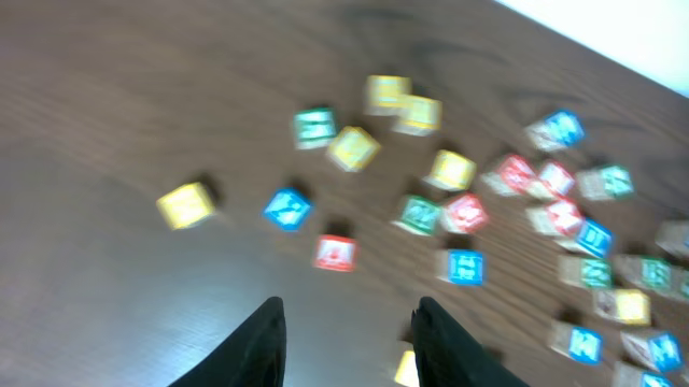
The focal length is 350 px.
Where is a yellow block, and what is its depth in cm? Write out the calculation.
Location: (453, 167)
Opposite edges: (446, 184), (460, 155)
Size in the image = √((460 − 446)² + (184 − 155)²) = 32 px
Actual size ≈ 3.2 cm
Distance = focal length × actual size / size in the image = 350 × 3.2 / 32 = 35.0 cm
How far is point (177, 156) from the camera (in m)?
0.334
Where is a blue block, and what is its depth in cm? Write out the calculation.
Location: (287, 209)
Opposite edges: (273, 198), (303, 220)
Size in the image = √((303 − 273)² + (220 − 198)²) = 37 px
Actual size ≈ 3.4 cm
Distance = focal length × actual size / size in the image = 350 × 3.4 / 37 = 32.2 cm
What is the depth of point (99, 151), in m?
0.324
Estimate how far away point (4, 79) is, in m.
0.319
